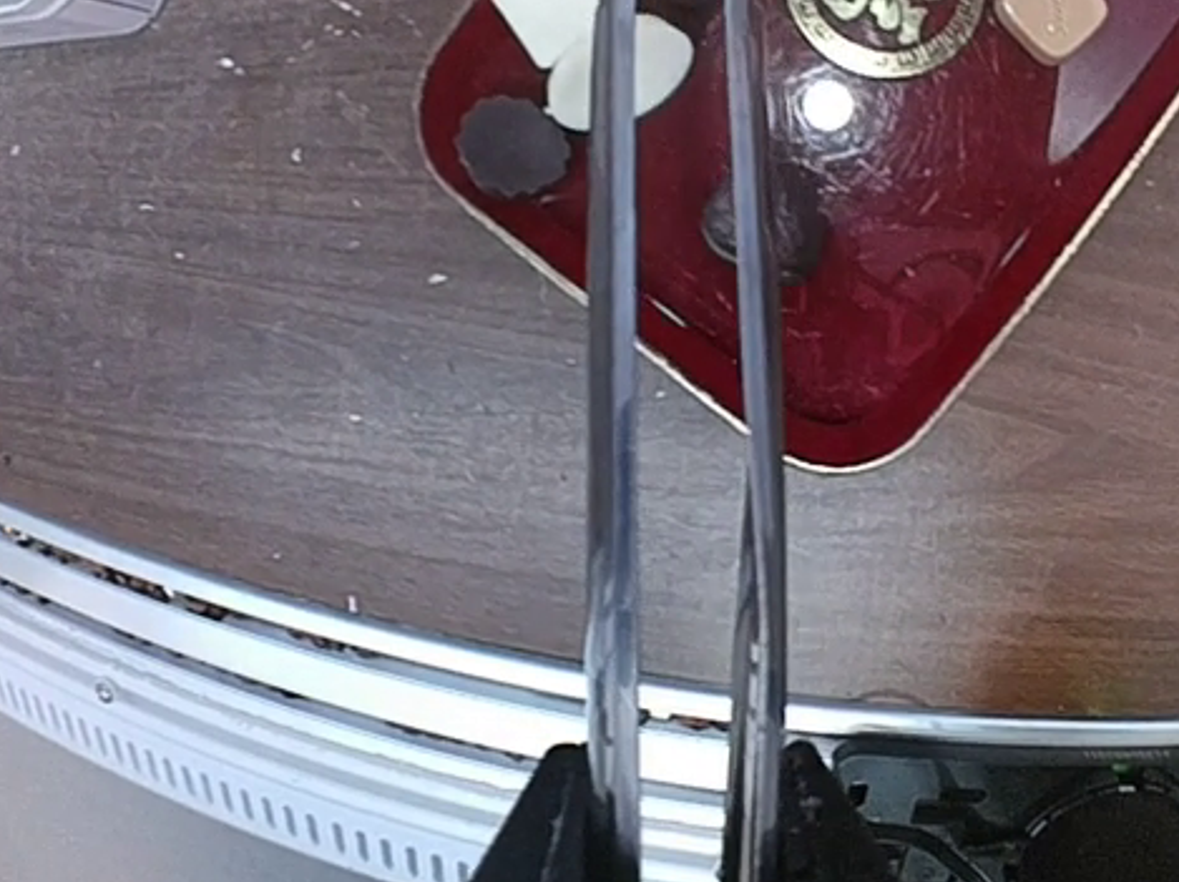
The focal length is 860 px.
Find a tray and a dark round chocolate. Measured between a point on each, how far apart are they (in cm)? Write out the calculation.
Tray: at (966, 174), depth ≈ 22.0 cm
Dark round chocolate: at (514, 149), depth ≈ 21.8 cm
Offset across the image ≈ 12.1 cm
Depth offset = 22.0 - 21.8 = 0.2 cm
Straight-line distance = sqrt(offset across the image^2 + depth offset^2) = sqrt(12.1^2 + 0.2^2) = 12.1 cm
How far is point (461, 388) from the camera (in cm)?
25.4
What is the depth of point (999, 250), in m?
0.22
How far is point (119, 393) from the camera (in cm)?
27.8
